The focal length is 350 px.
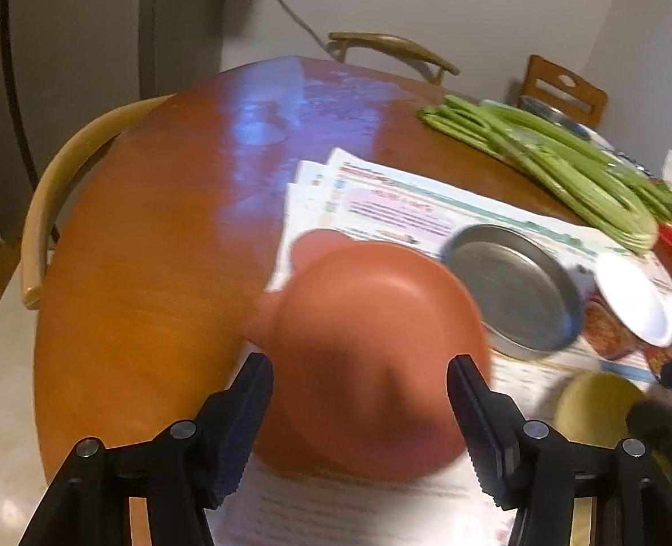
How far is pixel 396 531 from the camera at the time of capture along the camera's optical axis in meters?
0.145

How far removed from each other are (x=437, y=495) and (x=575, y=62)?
1718 mm

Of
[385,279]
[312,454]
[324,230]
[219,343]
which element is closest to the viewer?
[312,454]

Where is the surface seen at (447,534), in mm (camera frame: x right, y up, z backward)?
(57, -143, -145)

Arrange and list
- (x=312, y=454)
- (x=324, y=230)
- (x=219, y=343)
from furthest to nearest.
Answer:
(x=324, y=230) > (x=219, y=343) > (x=312, y=454)

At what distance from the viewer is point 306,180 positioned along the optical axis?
0.324 meters

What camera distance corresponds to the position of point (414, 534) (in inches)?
5.68

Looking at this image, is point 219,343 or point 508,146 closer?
point 219,343

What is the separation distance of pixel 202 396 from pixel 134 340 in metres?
0.058

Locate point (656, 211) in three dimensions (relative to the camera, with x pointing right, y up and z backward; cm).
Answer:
(51.4, 10.0, -38.0)

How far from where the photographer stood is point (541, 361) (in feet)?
0.759

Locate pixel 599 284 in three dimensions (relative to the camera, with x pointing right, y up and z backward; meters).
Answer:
(0.213, -0.010, -0.226)

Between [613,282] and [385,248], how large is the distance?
9.30 inches

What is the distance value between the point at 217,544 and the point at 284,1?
4.713ft

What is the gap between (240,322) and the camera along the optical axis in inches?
8.44

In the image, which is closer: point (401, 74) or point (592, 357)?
point (592, 357)

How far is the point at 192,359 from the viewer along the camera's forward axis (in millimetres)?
191

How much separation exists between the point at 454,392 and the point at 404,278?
14.4 centimetres

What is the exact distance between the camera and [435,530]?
0.146 metres

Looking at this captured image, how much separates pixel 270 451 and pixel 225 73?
1.831ft

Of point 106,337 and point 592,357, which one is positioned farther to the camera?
point 592,357

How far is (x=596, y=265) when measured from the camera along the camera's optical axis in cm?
24.3

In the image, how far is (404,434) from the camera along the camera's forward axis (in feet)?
0.576
